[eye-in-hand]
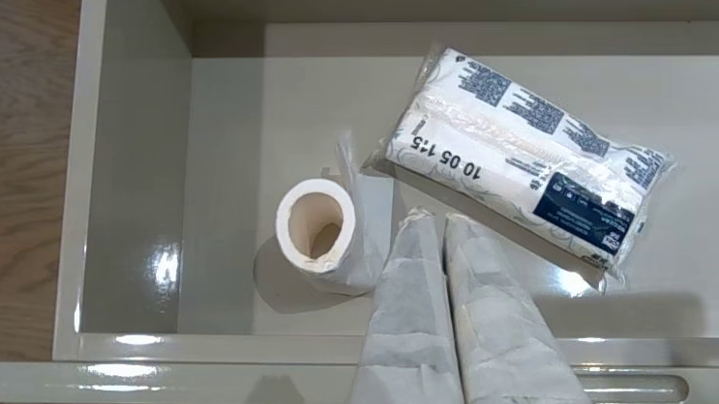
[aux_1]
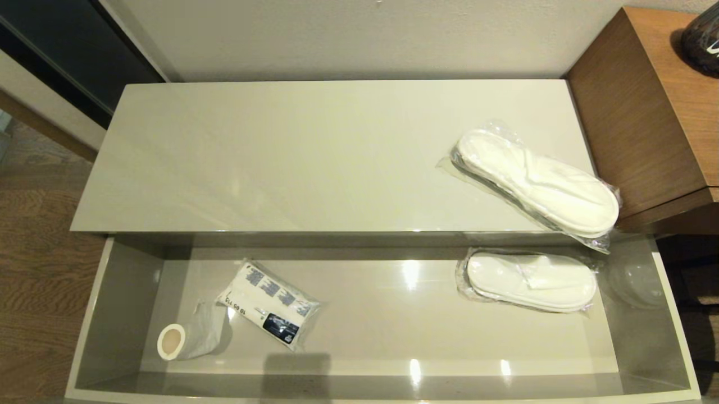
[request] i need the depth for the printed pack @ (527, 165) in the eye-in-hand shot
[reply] 45.7cm
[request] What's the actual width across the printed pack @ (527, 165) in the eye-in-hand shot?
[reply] 9.4cm
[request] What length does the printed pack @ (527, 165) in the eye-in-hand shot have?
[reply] 19.5cm
